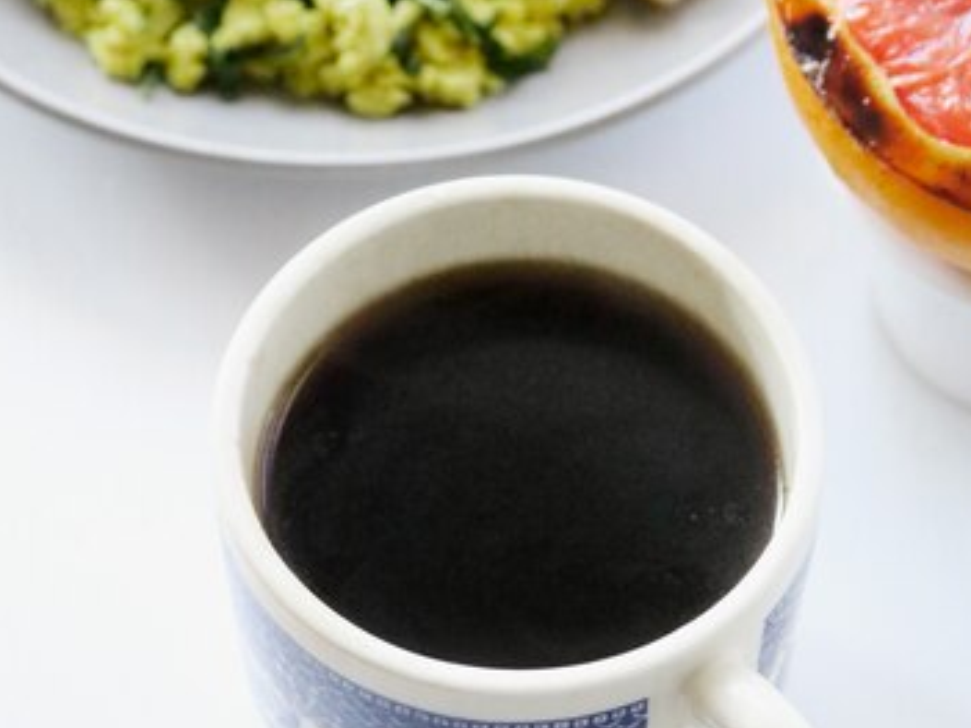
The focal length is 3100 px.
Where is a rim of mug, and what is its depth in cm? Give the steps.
Location: (457, 674)
Opposite edges: (214, 435), (817, 463)
Apparent size = sqrt((817 - 214)^2 + (463 - 435)^2) = 604 px
Actual size: about 8.3 cm
Depth = focal length * actual size / apparent size = 3100 * 8.3 / 604 = 42.6 cm
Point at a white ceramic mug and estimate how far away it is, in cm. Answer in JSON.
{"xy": [554, 721], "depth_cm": 41.3}
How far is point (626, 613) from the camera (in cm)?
44.1
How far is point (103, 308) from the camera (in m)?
0.558
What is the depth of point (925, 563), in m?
0.528
